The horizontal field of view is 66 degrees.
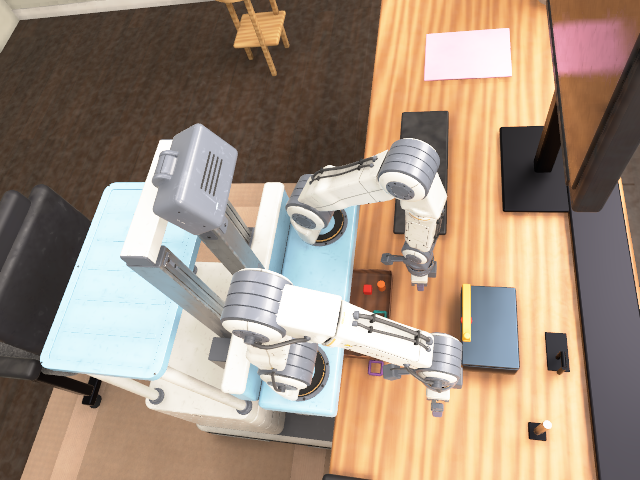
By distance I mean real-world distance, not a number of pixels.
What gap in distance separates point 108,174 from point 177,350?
170.6cm

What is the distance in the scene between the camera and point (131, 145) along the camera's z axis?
3.01 m

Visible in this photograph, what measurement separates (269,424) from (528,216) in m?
1.08

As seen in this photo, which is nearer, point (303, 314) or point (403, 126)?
point (303, 314)

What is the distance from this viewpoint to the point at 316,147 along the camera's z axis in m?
2.71

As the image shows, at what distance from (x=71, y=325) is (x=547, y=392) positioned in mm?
1165

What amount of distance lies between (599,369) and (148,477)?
5.804ft

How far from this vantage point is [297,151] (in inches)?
107.25

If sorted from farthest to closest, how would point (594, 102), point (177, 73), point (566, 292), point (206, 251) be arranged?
point (177, 73) → point (206, 251) → point (566, 292) → point (594, 102)

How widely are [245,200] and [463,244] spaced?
1447 millimetres

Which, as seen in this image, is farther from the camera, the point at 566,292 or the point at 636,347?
the point at 566,292

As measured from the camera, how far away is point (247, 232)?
3.788 ft

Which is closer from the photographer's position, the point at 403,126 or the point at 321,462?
the point at 403,126

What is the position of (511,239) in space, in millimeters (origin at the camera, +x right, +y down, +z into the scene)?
(558, -1, 1426)

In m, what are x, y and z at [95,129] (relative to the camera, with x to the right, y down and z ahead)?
(-1.443, -0.710, 3.145)

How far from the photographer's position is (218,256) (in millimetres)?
977

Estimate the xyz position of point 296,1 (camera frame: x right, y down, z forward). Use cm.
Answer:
(-16.0, -162.5, 333.4)

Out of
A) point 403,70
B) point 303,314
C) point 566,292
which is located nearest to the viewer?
point 303,314

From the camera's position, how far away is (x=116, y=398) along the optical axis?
223.4 centimetres

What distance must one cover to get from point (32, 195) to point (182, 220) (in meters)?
1.08

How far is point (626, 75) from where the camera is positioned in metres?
0.74

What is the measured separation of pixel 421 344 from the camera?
0.71m

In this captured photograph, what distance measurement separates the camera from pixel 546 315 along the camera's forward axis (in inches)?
51.48
